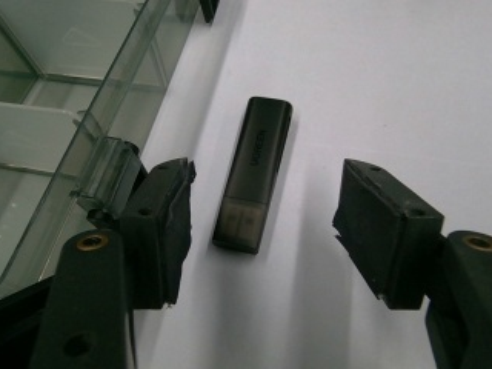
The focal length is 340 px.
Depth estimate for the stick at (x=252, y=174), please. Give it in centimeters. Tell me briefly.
In camera coordinates, the stick at (x=252, y=174) has a depth of 12cm.
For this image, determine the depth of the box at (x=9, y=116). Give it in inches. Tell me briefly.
The camera is separated from the box at (x=9, y=116) by 4in.
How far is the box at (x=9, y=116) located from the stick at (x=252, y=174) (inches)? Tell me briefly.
The box at (x=9, y=116) and the stick at (x=252, y=174) sit about 3in from each other.
